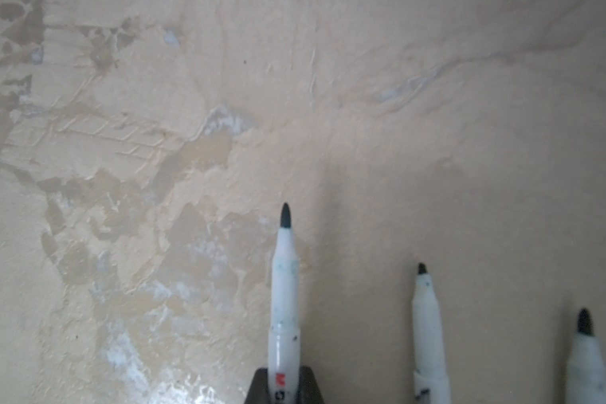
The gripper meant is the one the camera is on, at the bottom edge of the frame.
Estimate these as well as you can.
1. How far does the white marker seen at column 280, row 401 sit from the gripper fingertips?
About 0.6 inches
